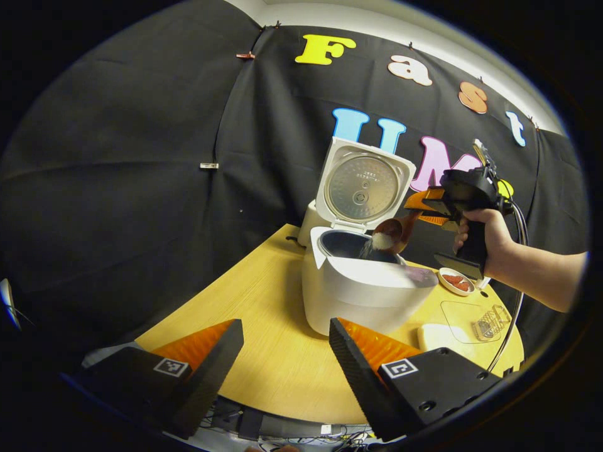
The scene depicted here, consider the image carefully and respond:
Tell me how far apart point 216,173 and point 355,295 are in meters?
0.851

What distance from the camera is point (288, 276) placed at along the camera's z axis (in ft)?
1.756

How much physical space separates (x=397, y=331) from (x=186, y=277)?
3.176 ft

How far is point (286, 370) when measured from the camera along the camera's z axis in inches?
9.76

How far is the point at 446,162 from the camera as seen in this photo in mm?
709

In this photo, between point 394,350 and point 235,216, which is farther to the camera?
point 235,216

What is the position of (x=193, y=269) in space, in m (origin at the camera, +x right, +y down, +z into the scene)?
(-0.566, 0.260, 0.917)

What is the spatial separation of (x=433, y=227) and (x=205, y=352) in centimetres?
100.2

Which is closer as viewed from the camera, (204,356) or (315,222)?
(204,356)

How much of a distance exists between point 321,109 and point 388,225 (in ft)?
2.164

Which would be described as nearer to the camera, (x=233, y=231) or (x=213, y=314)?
(x=213, y=314)

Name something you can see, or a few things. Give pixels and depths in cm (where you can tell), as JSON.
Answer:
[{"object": "wire rack", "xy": [485, 320]}, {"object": "white rice cooker", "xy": [362, 295], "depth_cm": 27.2}]

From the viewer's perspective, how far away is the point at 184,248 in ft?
2.706

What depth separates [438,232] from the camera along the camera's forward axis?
80.9cm

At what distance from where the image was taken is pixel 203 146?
73.4 centimetres

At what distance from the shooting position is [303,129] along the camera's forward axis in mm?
798

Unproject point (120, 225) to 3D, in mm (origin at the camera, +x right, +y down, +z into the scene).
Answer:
(-616, -9, 475)

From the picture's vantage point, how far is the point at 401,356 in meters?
0.077
